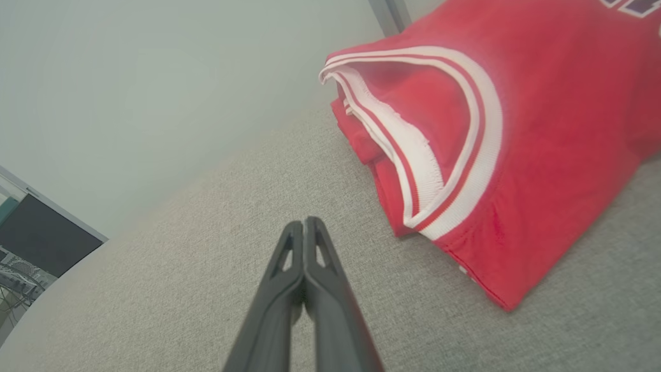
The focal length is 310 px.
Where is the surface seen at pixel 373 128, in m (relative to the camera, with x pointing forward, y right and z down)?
(0.210, 0.028, -0.038)

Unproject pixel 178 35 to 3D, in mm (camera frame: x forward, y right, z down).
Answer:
(582, -302, -300)

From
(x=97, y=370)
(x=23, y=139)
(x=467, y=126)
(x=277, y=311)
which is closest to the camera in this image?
(x=277, y=311)

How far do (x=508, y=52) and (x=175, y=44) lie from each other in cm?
61.6

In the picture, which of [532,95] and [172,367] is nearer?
[532,95]

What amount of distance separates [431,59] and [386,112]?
0.042m

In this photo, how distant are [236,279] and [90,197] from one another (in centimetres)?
71.3

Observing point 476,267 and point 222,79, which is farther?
point 222,79

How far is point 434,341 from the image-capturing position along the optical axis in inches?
6.11

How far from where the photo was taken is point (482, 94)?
0.579 ft

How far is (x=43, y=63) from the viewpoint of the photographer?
1.759 feet

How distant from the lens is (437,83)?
0.643 feet

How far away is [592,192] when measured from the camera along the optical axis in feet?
0.510

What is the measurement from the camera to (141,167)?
720 millimetres

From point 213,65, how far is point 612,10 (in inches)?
24.83

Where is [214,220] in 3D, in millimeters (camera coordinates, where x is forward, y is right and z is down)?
(330, -125, 37)

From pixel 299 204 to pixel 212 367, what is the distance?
0.133 meters

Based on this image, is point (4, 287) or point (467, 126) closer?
point (467, 126)

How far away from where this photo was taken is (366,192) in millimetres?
234

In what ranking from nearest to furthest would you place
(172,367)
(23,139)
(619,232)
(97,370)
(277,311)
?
(277,311) < (619,232) < (172,367) < (97,370) < (23,139)

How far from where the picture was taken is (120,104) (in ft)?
2.045

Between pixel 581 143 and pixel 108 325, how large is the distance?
43.3 centimetres

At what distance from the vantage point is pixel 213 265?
279mm
